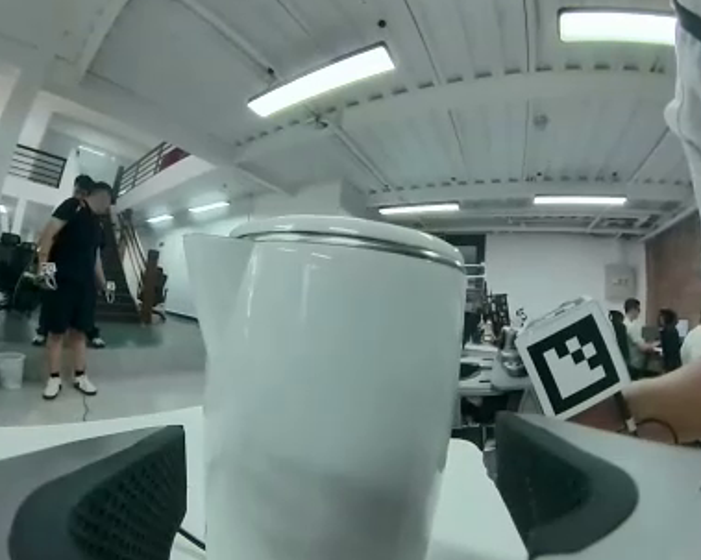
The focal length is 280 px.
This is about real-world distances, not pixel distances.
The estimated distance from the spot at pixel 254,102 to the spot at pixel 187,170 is 2.5 m.
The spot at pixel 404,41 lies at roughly 1.5 m from the camera.
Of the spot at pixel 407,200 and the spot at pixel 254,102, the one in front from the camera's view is the spot at pixel 254,102.
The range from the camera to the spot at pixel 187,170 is 3.6 m.
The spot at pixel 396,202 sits 4.0 m from the camera.
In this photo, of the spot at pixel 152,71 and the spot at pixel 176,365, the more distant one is the spot at pixel 176,365.
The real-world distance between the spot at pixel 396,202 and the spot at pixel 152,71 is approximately 3.3 m.
